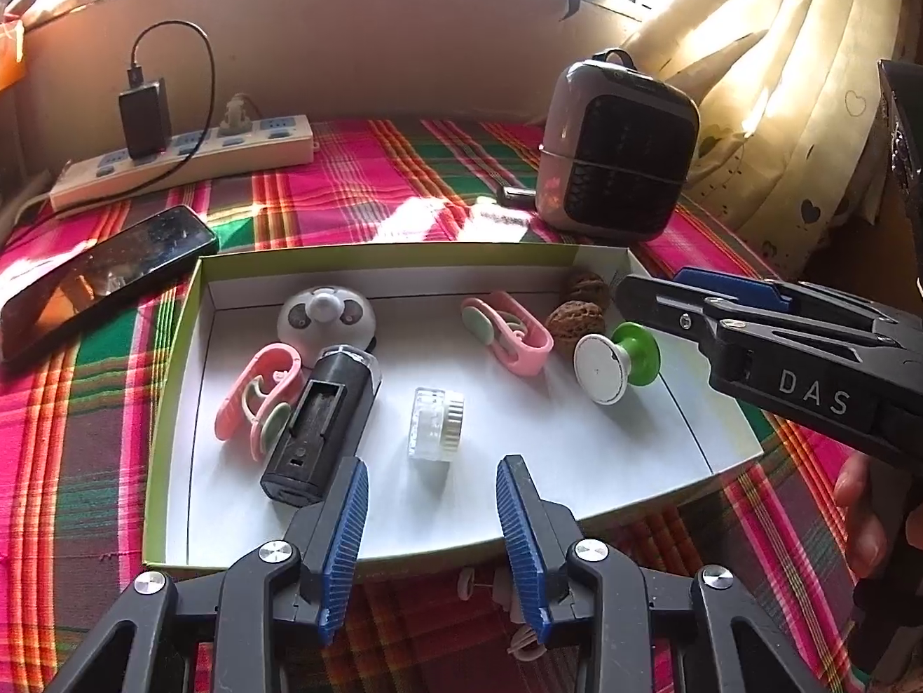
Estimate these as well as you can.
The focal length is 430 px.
From the camera's view, to catch the white ribbed cap at 436,424 before it topples sideways into the black smartphone, put the support on its left or right side?
a: left
b: right
a
If the white ribbed cap at 436,424 tows the black smartphone behind it, which way is the pair heading in the image, left or right?
a: left
b: right
b
Suppose a haze effect is added that grows stronger toward the top of the picture; which of the white ribbed cap at 436,424 or the black smartphone looks hazier?
a: the white ribbed cap
b: the black smartphone
b
